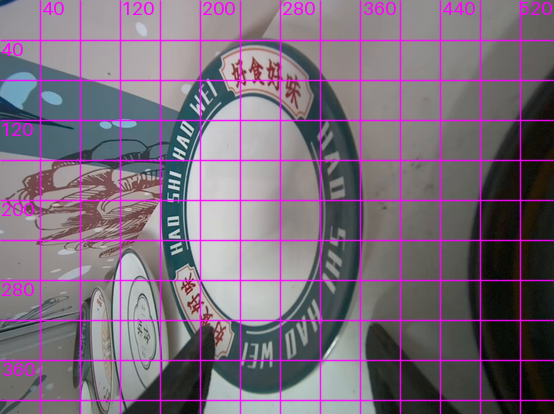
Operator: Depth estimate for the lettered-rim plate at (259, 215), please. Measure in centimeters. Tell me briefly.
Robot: Roughly 14.0cm.
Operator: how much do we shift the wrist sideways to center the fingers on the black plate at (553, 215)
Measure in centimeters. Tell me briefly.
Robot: About 6.0cm right, I think.
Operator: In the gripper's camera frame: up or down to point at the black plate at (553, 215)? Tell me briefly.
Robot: Up from the camera's view.
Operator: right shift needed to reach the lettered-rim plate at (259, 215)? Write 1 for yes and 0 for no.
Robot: 0
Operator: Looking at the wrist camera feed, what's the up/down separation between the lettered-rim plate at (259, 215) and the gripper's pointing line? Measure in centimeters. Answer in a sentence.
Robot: The lettered-rim plate at (259, 215) is 1.9cm up.
